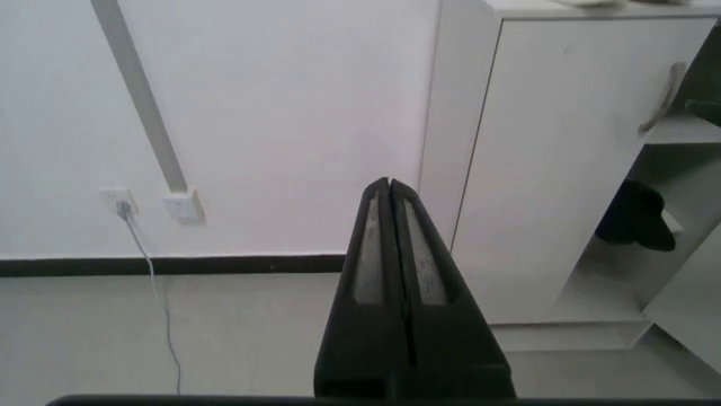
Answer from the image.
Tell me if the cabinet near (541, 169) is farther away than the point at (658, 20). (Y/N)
Y.
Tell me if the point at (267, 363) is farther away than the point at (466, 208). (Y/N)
Y.
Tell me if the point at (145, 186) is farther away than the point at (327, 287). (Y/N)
N.
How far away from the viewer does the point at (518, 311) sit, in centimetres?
72.9
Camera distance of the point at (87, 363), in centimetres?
81.2
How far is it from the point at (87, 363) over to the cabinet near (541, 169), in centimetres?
99.5
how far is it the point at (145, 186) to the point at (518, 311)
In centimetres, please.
82.4
